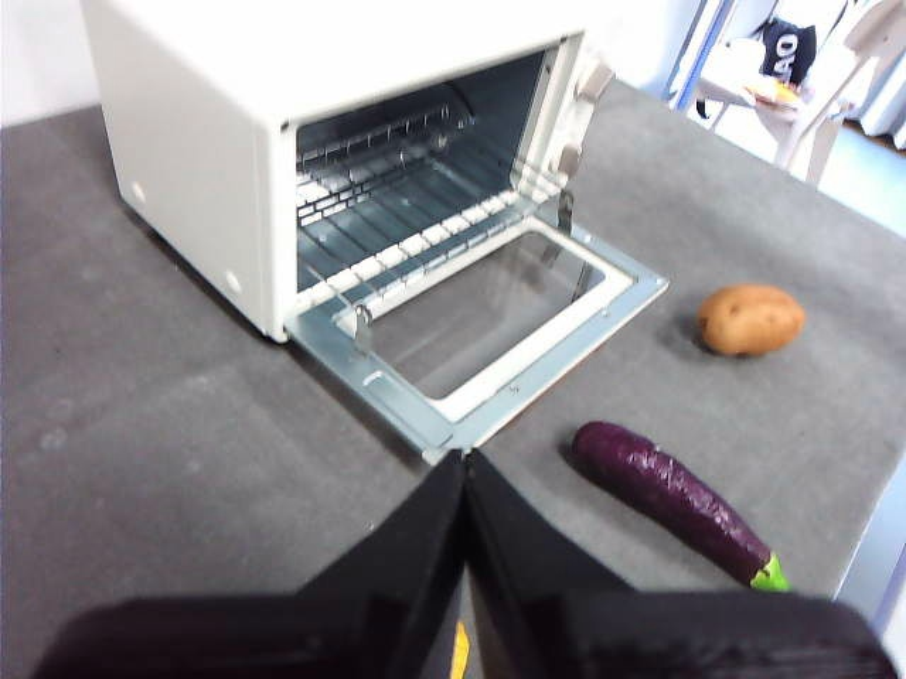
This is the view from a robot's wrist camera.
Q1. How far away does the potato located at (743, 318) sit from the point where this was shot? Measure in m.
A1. 0.549 m

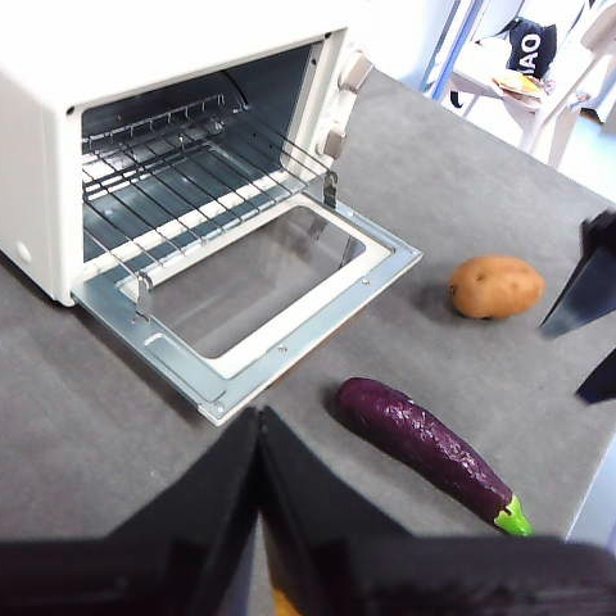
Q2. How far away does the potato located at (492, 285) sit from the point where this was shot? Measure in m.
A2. 0.553 m

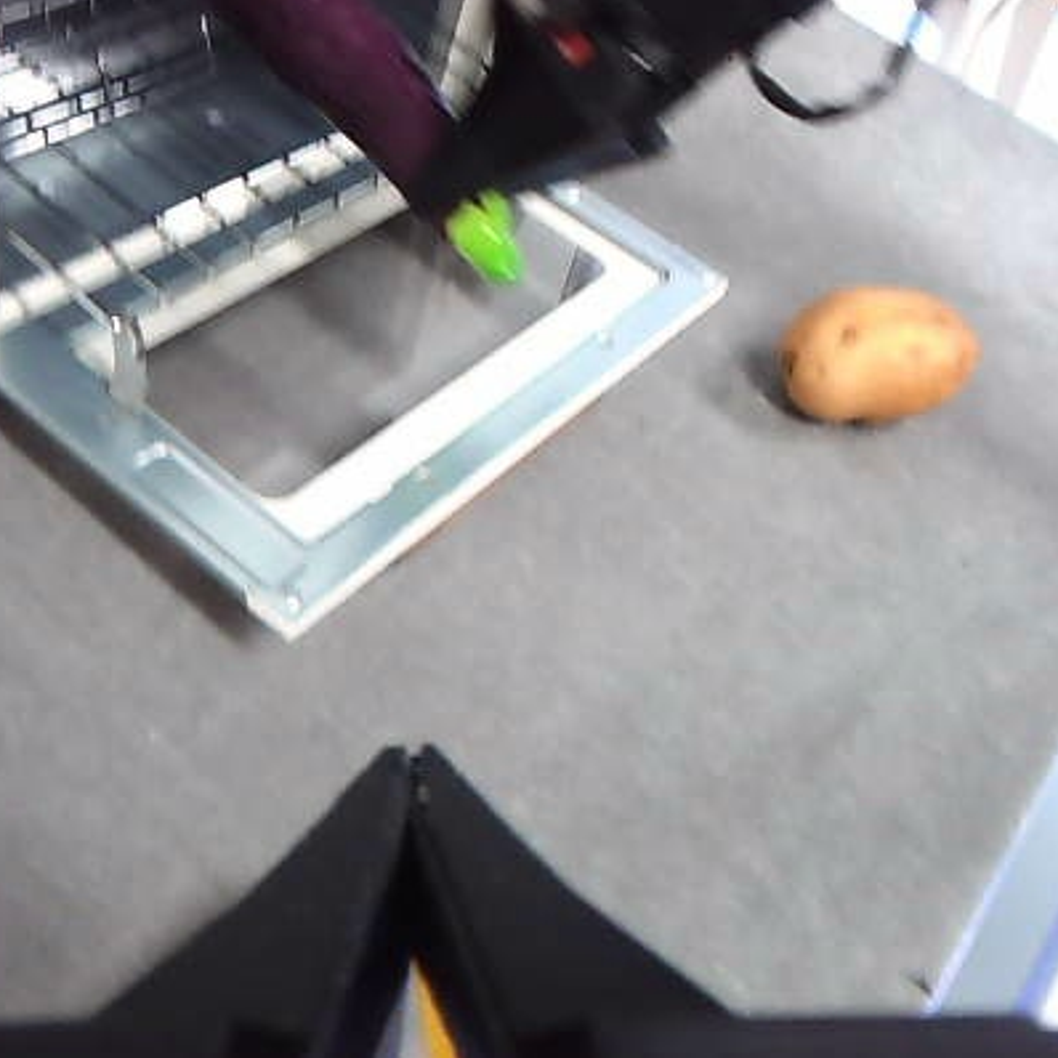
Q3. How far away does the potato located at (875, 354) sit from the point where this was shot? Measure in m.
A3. 0.541 m

